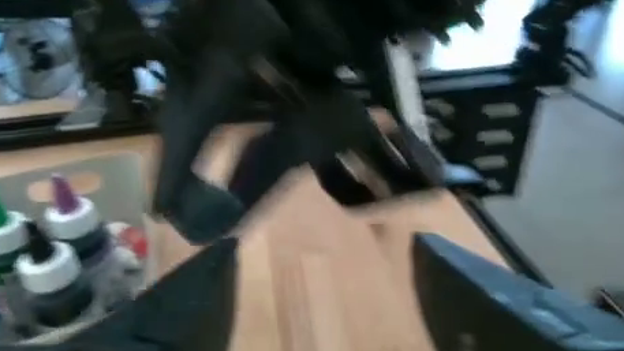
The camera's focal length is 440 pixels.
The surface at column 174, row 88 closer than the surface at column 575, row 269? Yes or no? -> Yes
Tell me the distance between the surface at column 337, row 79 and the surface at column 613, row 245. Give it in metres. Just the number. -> 1.80
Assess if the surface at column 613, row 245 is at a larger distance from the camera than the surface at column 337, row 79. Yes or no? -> Yes
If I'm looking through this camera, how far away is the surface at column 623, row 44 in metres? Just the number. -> 3.49
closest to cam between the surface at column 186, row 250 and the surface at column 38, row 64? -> surface at column 186, row 250
